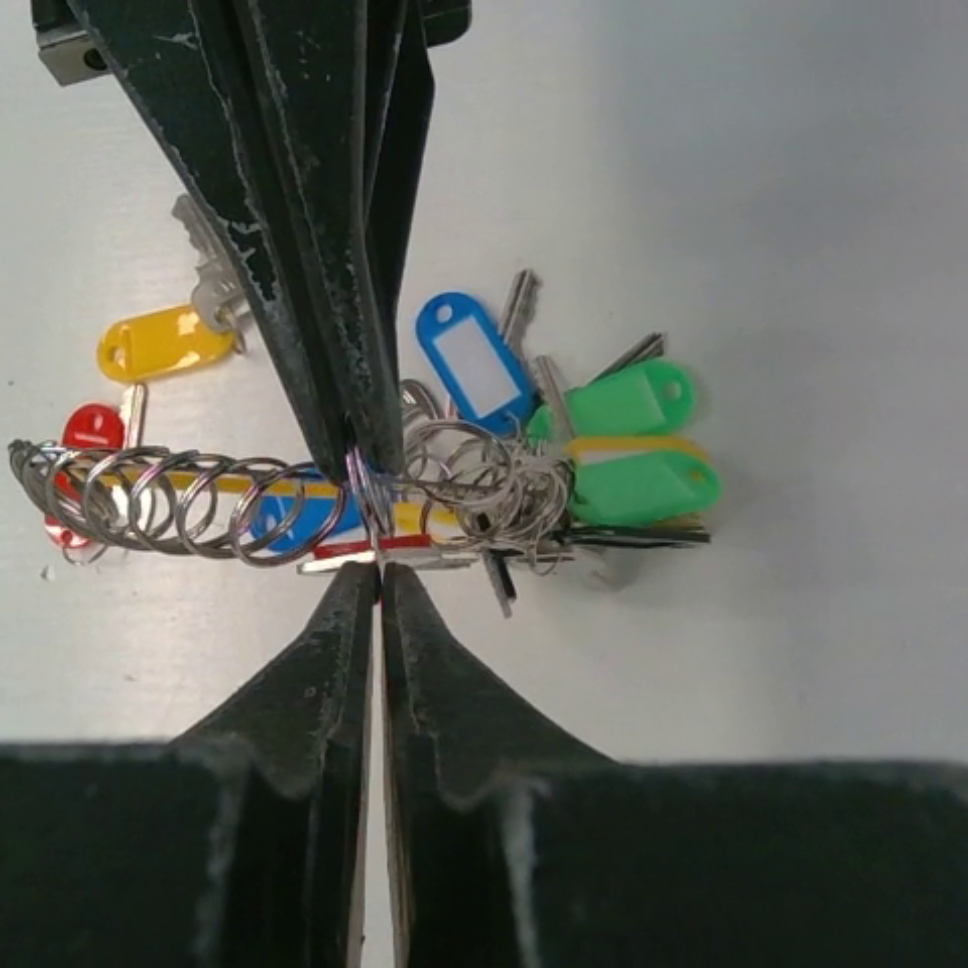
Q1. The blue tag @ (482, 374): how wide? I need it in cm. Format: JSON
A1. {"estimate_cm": 2.1}

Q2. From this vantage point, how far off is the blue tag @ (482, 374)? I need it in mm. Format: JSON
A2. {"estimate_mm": 262}

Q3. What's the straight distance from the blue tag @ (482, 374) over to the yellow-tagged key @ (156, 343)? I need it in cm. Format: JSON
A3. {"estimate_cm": 10.9}

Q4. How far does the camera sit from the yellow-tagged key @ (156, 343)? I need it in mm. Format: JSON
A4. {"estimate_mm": 287}

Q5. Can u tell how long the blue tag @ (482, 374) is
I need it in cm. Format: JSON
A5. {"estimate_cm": 4.8}

